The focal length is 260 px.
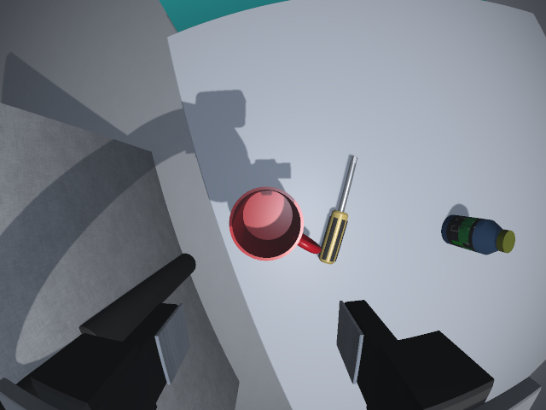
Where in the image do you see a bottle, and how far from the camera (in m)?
(477, 235), 0.277 m

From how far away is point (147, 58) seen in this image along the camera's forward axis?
3.163ft

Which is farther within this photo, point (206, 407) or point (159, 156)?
point (159, 156)

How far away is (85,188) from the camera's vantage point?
0.511m

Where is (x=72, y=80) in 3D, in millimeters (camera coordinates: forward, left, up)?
(962, 1057, 656)

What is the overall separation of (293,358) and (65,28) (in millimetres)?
1945

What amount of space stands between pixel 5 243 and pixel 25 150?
0.624 feet

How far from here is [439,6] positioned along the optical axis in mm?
346

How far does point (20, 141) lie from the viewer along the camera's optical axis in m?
0.311

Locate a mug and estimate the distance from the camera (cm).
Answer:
(269, 225), 36.1 cm

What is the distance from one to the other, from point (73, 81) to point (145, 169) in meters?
0.770

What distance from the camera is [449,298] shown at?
0.374 meters

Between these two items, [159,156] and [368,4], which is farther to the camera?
[159,156]

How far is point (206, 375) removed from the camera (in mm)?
774

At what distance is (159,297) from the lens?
0.638 m

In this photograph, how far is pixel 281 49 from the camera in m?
0.352

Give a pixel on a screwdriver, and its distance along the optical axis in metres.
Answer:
[337,222], 0.341 metres

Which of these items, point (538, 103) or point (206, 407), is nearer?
point (538, 103)

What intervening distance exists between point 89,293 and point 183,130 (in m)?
0.746

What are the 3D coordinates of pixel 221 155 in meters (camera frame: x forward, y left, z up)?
(0.360, 0.074, 0.070)
